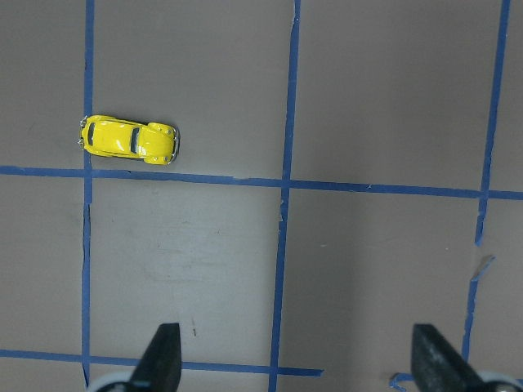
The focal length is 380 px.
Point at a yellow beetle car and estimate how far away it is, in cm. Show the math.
Pixel: (106, 135)
Edge pixels: (80, 132), (178, 146)
Apparent size = sqrt((178 - 80)**2 + (146 - 132)**2) = 99 px
True size ~ 11.2 cm
Depth = focal length * true size / apparent size = 380 * 11.2 / 99 = 43.0 cm
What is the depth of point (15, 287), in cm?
47.7
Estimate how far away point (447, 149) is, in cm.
45.6
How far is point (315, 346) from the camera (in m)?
0.482
